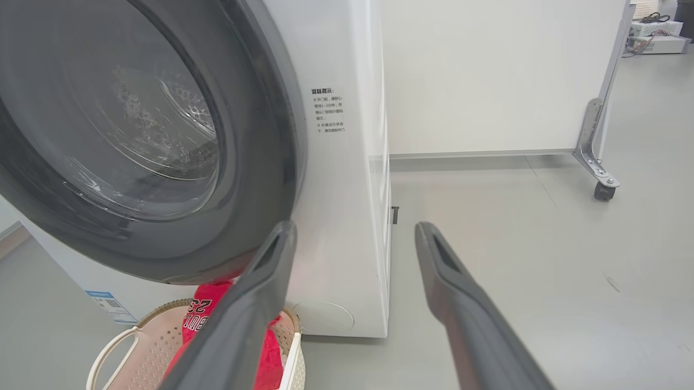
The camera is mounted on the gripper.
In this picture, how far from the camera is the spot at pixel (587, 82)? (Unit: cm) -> The camera is 77.9 centimetres from the spot at pixel (587, 82).
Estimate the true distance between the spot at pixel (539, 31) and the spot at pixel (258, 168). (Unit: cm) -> Best guess: 78.0 centimetres.
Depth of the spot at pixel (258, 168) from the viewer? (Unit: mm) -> Roughly 294 millimetres.
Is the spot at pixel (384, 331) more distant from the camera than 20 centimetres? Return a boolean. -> true
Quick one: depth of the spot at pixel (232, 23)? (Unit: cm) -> About 21.7 centimetres.
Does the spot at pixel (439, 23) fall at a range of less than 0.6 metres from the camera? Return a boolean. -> false
